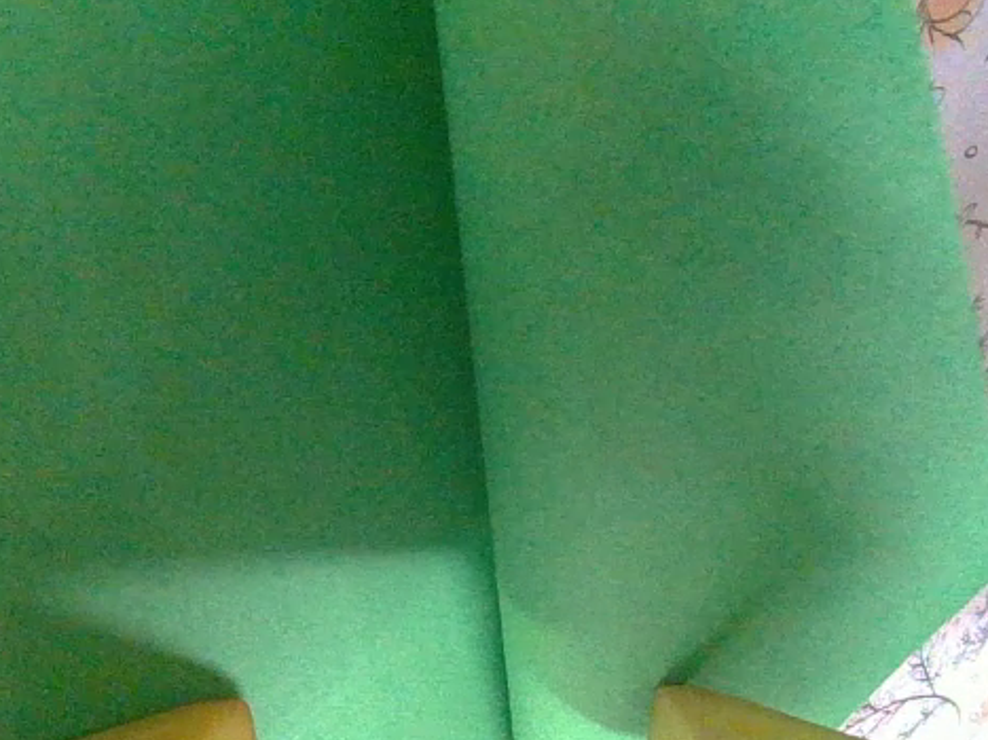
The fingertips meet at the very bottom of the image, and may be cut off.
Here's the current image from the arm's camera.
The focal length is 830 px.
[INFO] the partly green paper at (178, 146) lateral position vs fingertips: Left: 2.3 cm.
